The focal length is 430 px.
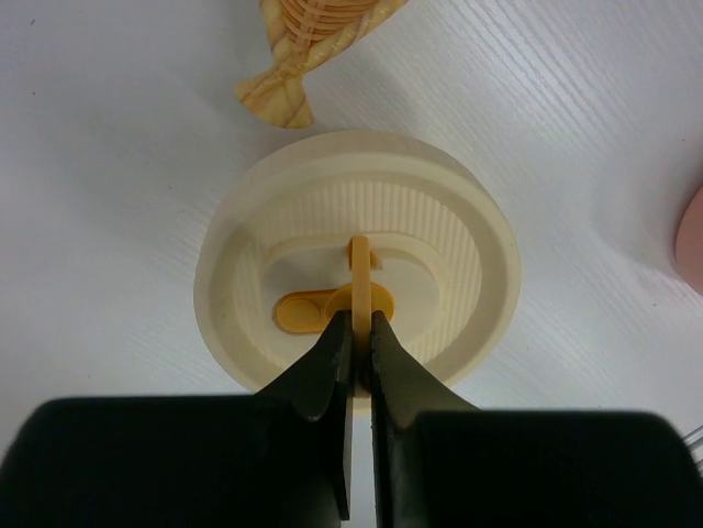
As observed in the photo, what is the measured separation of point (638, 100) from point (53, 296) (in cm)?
34.5

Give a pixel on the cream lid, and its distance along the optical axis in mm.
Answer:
[412, 288], 147 mm

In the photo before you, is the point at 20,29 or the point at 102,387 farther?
the point at 102,387

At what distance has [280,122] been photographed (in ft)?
0.54

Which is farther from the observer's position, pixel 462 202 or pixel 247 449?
pixel 462 202

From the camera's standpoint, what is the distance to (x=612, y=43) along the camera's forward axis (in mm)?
214

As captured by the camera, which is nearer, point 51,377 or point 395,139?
point 395,139

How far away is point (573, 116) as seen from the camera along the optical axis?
0.23 m

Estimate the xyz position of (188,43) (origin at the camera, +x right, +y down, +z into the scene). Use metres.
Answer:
(-0.077, -0.101, 0.193)

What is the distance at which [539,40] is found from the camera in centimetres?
21.0

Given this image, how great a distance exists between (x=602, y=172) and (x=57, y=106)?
28.8 centimetres

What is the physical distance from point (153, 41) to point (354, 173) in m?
0.14

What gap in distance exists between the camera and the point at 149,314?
25.6 centimetres

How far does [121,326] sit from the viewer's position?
258 millimetres

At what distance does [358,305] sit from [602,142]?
19.2 centimetres

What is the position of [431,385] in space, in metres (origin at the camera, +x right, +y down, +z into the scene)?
(0.014, 0.023, 0.083)

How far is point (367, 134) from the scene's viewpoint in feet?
0.43

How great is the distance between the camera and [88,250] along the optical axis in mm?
234
